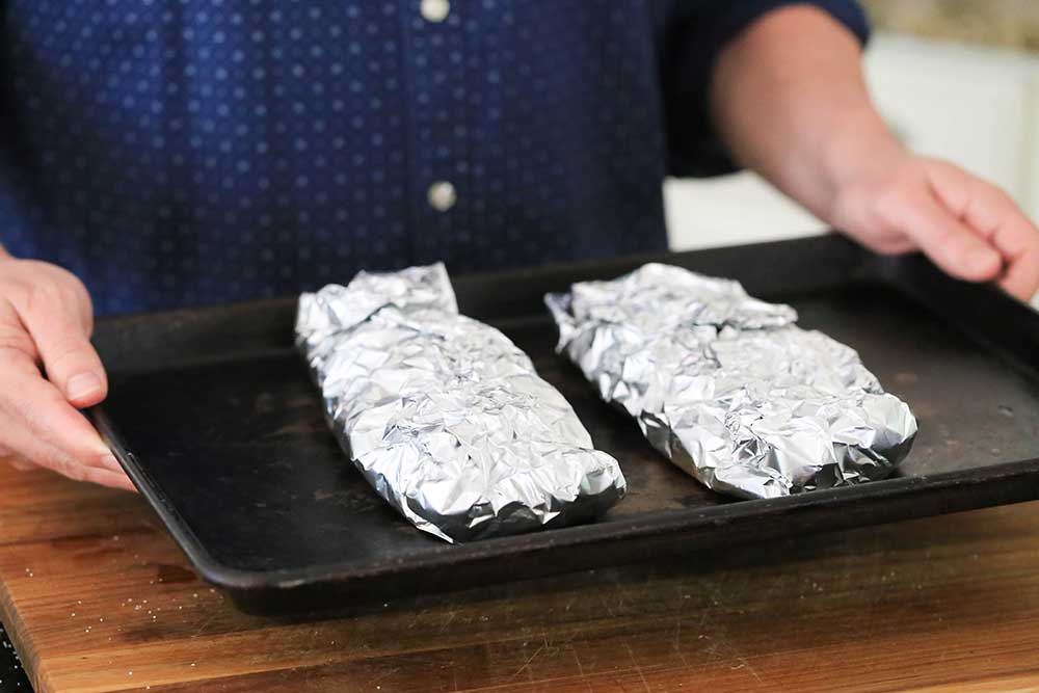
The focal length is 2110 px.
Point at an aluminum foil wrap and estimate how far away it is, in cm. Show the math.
Position in the image: (733, 382)
Opposite edges: (545, 298), (898, 460)
Span in pixels = sqrt((898 - 545)^2 + (460 - 298)^2) = 388 px
True span ≈ 20.5 cm
Distance = focal length * true span / span in pixels = 2110 * 20.5 / 388 = 111.5 cm
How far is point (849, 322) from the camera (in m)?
1.262
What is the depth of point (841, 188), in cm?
134.2
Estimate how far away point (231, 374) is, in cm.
118.9
